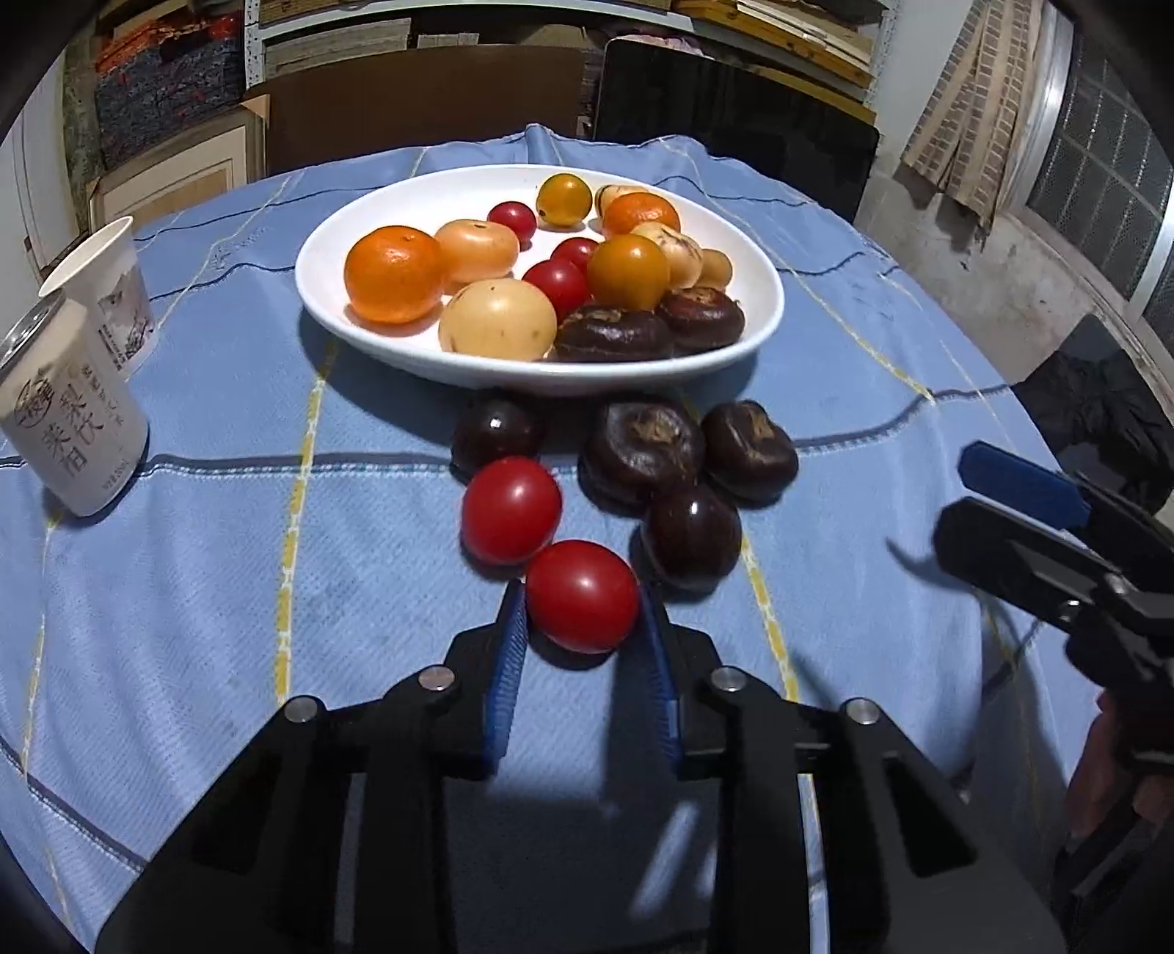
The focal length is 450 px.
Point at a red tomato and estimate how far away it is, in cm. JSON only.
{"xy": [580, 591], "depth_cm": 10.8}
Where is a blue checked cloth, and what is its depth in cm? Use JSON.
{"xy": [279, 551], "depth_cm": 12.5}
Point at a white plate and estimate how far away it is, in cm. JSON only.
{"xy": [434, 200], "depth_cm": 25.1}
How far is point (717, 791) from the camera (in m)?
0.103
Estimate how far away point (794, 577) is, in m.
0.148
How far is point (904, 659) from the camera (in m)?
0.131
